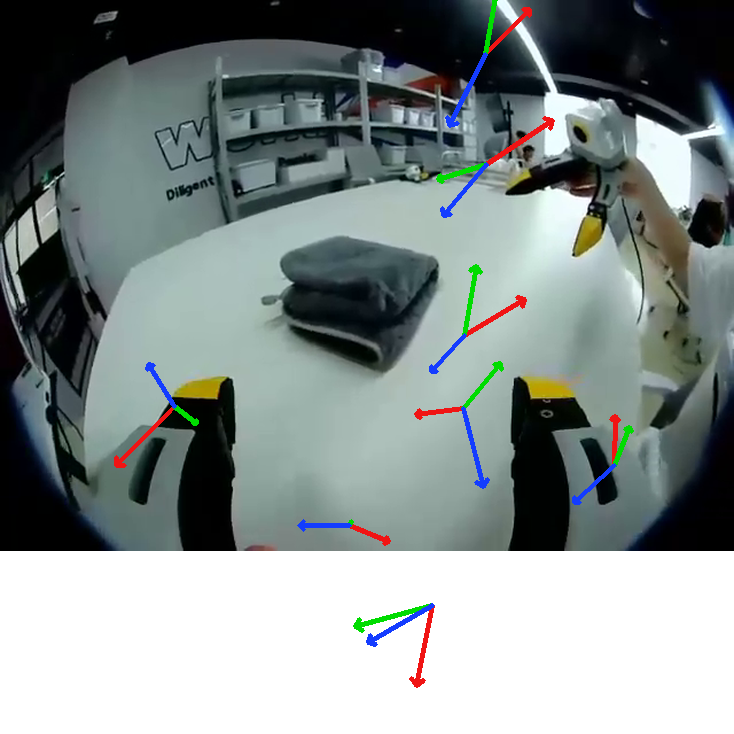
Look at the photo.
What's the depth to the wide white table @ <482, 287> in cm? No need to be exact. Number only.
36
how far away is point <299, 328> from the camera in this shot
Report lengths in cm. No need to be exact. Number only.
31
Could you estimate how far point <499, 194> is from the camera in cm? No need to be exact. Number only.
99
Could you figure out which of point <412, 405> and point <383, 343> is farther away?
point <383, 343>
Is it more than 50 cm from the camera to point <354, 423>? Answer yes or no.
no
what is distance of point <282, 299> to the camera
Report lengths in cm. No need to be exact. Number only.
29
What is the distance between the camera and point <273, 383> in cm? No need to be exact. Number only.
23
